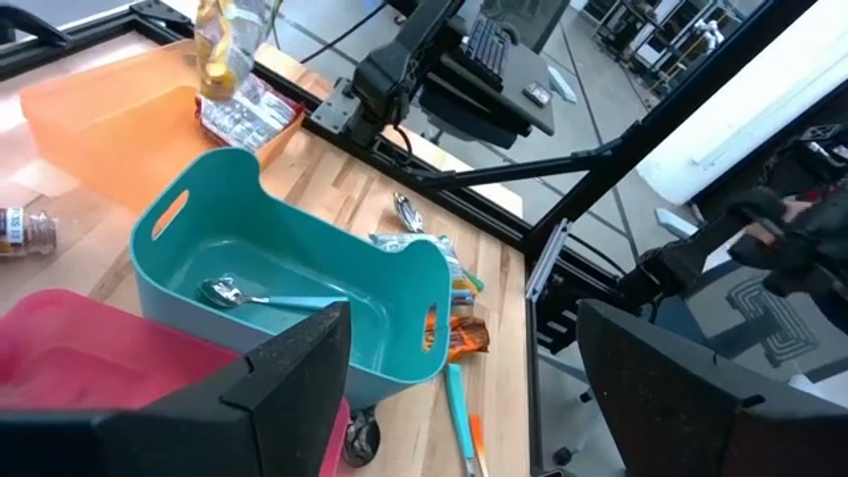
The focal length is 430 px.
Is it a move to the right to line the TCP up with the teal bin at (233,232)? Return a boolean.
false
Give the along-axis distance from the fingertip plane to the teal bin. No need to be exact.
about 14 in
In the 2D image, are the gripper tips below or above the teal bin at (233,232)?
below
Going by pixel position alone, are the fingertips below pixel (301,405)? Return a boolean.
false
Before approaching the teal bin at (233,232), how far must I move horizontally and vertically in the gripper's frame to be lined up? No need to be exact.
left: 9 in, down: 4 in
